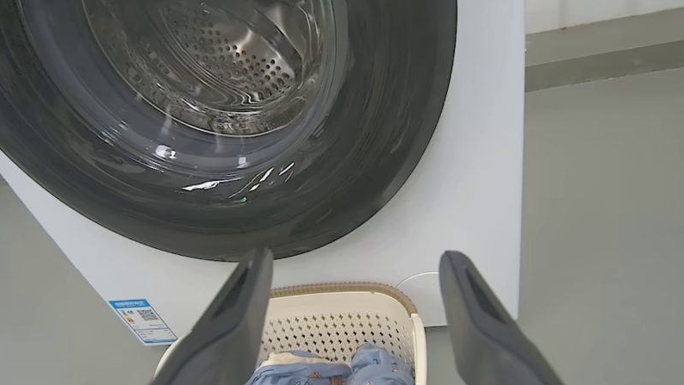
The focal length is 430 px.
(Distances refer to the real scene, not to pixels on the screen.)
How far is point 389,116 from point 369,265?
220mm

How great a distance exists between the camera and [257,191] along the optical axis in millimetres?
436

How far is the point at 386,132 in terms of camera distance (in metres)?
0.37

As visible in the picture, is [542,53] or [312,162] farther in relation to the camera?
[542,53]

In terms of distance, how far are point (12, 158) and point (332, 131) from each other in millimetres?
339

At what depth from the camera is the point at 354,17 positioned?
0.34m

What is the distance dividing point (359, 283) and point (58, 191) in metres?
0.35

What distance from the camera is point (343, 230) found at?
435 mm

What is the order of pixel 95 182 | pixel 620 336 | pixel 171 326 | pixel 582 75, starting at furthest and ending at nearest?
pixel 582 75
pixel 171 326
pixel 620 336
pixel 95 182

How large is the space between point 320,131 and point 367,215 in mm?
94

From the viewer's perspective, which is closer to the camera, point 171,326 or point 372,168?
point 372,168

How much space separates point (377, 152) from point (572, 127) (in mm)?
732

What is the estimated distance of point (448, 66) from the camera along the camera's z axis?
0.33m

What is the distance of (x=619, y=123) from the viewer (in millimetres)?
901

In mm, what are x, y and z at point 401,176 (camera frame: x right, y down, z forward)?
(54, -15, 387)

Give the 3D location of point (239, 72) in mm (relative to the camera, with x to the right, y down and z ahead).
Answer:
(-104, -122, 436)

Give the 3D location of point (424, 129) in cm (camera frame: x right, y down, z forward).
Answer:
(6.8, -5.2, 35.6)

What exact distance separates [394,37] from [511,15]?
0.10 m

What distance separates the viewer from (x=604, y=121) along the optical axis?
0.92 metres

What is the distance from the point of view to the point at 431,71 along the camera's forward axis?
0.33 m

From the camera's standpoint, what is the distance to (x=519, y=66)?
1.191ft

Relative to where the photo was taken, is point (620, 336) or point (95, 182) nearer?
point (95, 182)

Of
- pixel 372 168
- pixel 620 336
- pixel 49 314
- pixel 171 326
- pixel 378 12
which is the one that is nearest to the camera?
pixel 378 12
